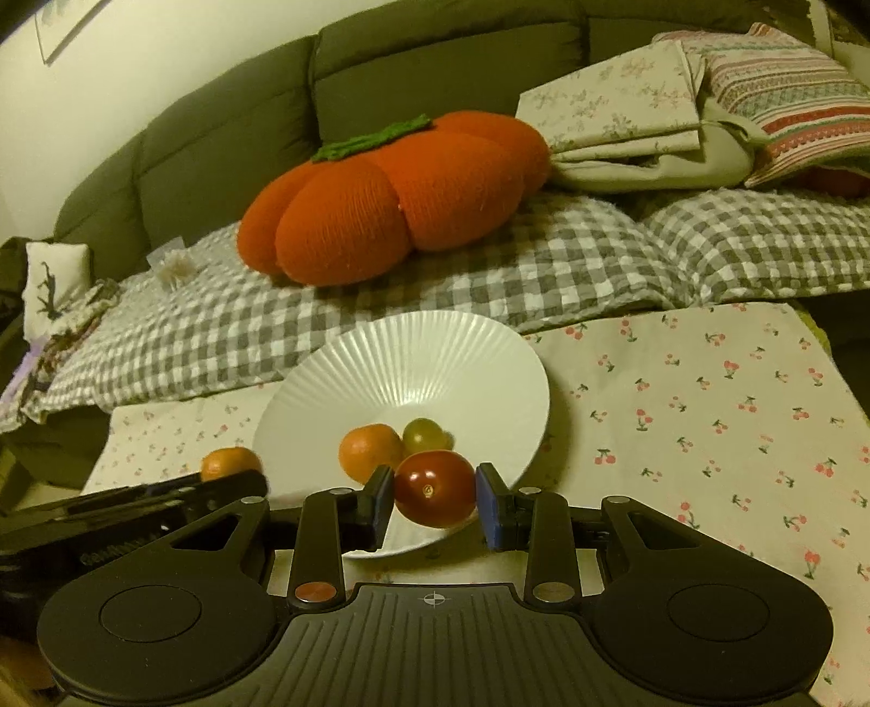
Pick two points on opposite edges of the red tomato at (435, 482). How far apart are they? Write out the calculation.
Real span ~ 2.8 cm
Opposite edges: (435, 450), (435, 527)
Span in the image = 527 - 450 = 77 px
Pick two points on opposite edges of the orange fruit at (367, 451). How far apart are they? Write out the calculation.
Real span ~ 4.3 cm
Opposite edges: (340, 465), (399, 437)
Span in the image = sqrt((399 - 340)**2 + (465 - 437)**2) = 65 px
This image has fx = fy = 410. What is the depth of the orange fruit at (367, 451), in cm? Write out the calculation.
Distance = focal length * real span / span in the image = 410 * 4.3 / 65 = 27.1 cm
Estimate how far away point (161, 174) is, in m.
0.796
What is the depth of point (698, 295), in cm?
30.8
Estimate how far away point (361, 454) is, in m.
0.248
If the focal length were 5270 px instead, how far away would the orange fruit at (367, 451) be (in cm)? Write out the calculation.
Distance = focal length * real span / span in the image = 5270 * 4.3 / 65 = 348.6 cm
